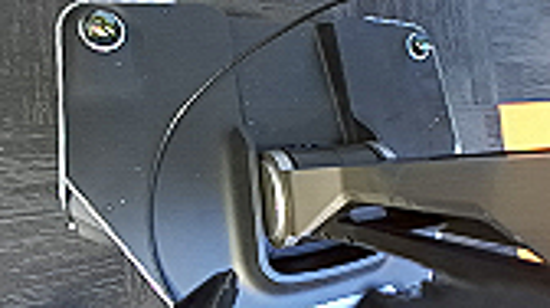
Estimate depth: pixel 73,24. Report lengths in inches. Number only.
14.6

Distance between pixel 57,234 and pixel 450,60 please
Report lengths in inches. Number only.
47.8

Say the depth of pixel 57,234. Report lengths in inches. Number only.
22.5

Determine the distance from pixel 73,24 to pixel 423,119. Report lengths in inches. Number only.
22.6

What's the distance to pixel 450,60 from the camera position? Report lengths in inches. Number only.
39.2

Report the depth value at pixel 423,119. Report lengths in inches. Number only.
21.6

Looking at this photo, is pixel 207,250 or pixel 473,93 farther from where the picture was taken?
pixel 473,93

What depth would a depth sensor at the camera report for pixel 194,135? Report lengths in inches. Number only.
15.8

